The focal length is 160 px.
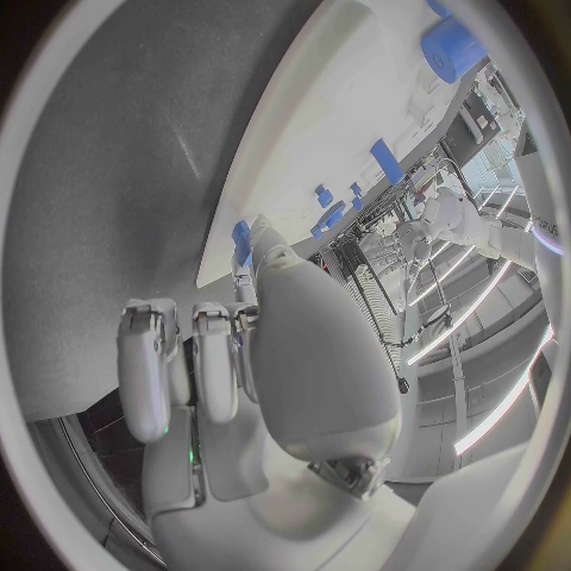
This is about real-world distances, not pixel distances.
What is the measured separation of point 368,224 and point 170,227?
940mm

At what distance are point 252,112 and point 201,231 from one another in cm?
7.9

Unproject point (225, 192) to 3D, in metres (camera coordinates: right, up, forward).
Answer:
(-0.035, 0.047, 0.092)

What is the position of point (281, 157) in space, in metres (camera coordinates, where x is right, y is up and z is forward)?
(0.001, 0.053, 0.074)

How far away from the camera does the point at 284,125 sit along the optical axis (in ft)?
0.19

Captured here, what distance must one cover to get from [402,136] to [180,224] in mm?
299

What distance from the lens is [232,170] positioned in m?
0.08

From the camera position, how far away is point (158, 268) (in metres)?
0.11

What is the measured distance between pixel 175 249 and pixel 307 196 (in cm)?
11.7

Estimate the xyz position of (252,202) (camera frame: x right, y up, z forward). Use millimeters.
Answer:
(-17, 41, 94)

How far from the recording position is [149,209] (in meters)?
0.07

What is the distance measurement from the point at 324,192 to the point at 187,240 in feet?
0.39

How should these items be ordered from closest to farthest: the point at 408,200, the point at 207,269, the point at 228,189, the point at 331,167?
the point at 228,189
the point at 331,167
the point at 207,269
the point at 408,200

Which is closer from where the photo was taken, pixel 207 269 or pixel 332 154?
pixel 332 154

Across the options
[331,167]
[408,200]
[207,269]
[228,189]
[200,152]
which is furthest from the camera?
[408,200]

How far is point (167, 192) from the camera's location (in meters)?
0.07

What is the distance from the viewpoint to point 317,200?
0.16m

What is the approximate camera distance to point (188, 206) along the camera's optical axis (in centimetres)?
8.6

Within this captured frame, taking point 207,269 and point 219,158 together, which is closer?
point 219,158

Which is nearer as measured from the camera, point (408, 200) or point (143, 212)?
point (143, 212)

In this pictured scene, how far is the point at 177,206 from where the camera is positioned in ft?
0.26

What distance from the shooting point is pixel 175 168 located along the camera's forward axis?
60 mm
